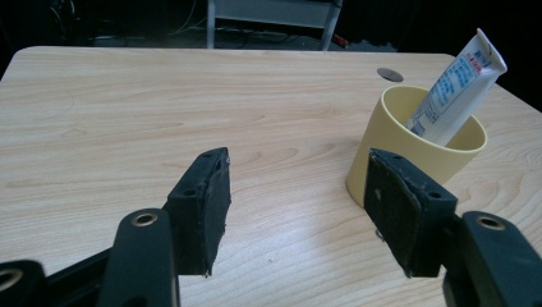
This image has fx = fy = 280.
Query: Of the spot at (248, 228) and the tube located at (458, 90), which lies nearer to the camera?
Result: Between the spot at (248, 228) and the tube located at (458, 90), the one closer to the camera is the tube located at (458, 90).
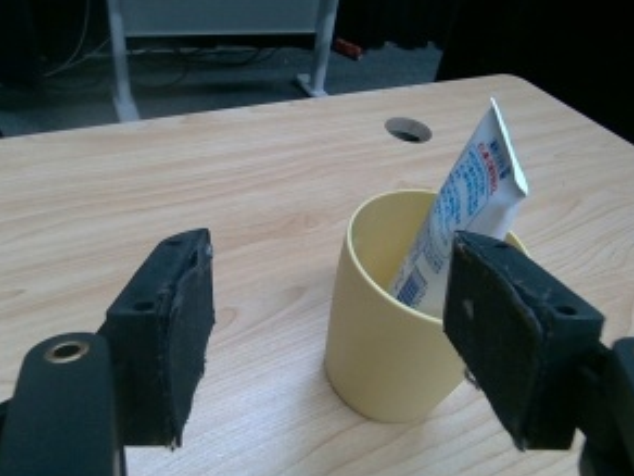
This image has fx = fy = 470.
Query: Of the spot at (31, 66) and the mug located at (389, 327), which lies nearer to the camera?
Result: Between the spot at (31, 66) and the mug located at (389, 327), the one closer to the camera is the mug located at (389, 327).
